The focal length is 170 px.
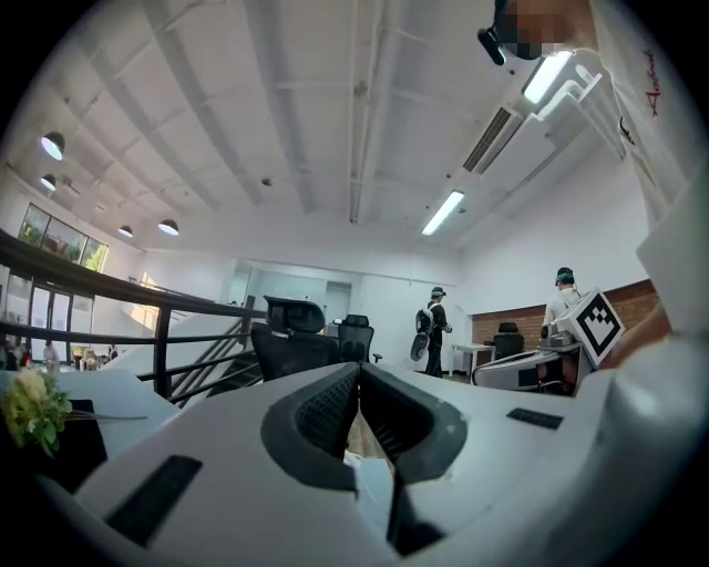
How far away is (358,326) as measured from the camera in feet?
7.808

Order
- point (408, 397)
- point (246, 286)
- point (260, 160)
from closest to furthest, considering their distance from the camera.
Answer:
point (408, 397) → point (260, 160) → point (246, 286)

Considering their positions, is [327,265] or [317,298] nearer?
[327,265]

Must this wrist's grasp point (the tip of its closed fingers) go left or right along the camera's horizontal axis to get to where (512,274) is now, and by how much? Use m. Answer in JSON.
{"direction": "right", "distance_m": 2.827}

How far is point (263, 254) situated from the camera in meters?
3.718

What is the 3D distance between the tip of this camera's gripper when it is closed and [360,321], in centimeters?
235.8

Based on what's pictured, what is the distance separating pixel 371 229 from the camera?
4007 millimetres

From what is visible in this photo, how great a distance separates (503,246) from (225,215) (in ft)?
22.355

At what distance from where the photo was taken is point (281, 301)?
27.87 inches

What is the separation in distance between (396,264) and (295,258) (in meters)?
2.371

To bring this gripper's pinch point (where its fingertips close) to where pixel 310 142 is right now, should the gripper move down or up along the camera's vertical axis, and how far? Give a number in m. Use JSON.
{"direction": "up", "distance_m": 2.324}

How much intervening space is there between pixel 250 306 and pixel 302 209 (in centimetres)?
258.1

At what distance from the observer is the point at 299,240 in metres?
3.839

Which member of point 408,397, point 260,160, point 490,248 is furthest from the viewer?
point 490,248

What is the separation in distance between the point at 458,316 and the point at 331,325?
11.127 feet

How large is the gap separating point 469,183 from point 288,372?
3.301 meters

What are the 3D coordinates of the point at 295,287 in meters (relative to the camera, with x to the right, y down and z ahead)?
(-2.024, 0.200, 5.236)

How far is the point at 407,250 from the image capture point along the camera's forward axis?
3.959 meters

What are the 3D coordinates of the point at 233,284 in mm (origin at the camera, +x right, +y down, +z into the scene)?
(-3700, 84, 4310)

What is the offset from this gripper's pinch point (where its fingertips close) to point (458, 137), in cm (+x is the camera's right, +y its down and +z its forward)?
(137.8, -203.7, 155.9)

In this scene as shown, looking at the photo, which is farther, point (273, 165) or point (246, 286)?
point (246, 286)

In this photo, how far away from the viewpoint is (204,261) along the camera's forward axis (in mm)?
3535

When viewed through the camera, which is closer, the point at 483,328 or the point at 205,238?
the point at 483,328

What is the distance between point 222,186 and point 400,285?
4.995 metres

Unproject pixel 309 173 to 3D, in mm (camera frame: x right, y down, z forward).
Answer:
(-932, -2106, 2859)

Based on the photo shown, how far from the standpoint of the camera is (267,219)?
12.744ft

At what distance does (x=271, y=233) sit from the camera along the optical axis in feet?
12.565
